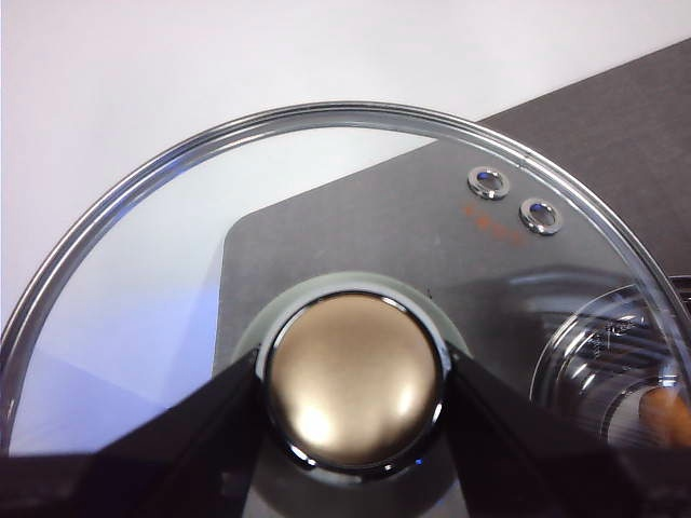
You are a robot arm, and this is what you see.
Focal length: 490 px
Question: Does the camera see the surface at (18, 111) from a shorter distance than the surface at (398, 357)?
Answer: No

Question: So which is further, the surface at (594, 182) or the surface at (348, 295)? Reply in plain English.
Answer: The surface at (594, 182) is the farther one.

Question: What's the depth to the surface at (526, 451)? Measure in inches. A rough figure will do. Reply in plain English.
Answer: Close to 3 inches.

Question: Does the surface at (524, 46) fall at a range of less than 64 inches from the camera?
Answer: Yes

